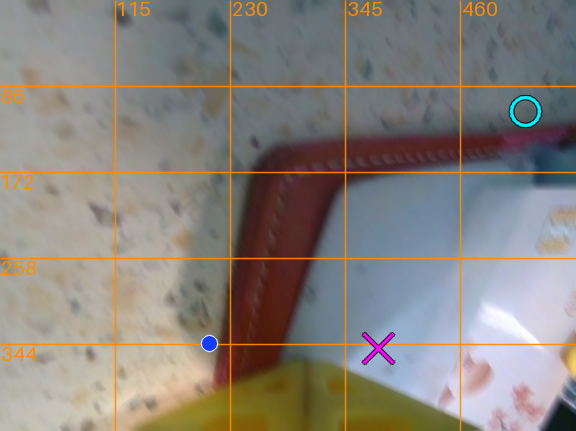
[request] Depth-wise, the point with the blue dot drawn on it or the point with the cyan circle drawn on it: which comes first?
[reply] point with the blue dot drawn on it
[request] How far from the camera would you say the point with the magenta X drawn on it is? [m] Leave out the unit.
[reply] 0.099
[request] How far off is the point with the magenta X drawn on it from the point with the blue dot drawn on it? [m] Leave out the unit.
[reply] 0.041
